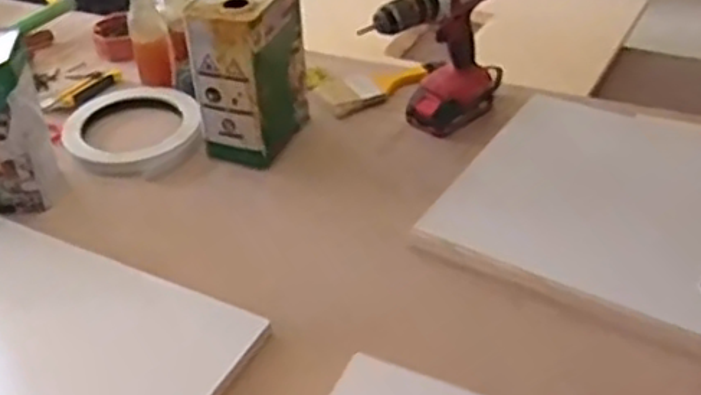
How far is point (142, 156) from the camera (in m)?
1.261
